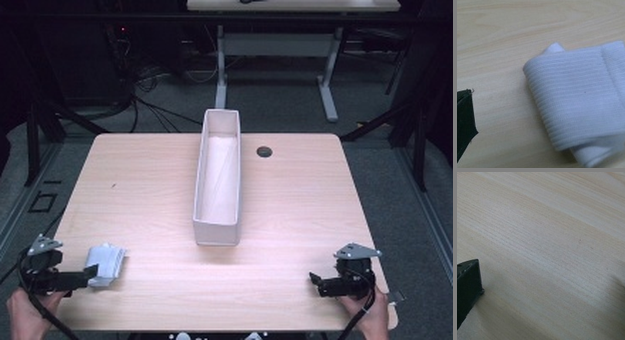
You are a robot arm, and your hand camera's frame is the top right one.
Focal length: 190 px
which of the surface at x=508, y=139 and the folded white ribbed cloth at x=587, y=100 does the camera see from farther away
the surface at x=508, y=139
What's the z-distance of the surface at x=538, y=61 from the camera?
14.0cm
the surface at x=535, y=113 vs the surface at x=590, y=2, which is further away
the surface at x=590, y=2
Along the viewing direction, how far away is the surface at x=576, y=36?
19.7cm
